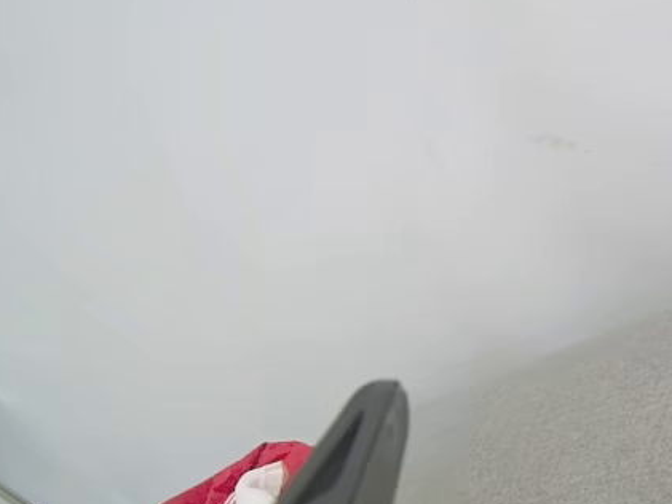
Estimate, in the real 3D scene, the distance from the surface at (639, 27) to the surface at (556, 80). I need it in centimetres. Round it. ~8 centimetres
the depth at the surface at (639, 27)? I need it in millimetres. 527 millimetres, roughly.
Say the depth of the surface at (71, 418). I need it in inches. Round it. Somewhere near 51 inches.
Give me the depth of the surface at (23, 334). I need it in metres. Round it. Approximately 1.17 metres.
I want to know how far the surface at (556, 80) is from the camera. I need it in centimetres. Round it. Maybe 58 centimetres.
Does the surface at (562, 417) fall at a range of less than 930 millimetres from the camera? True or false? True
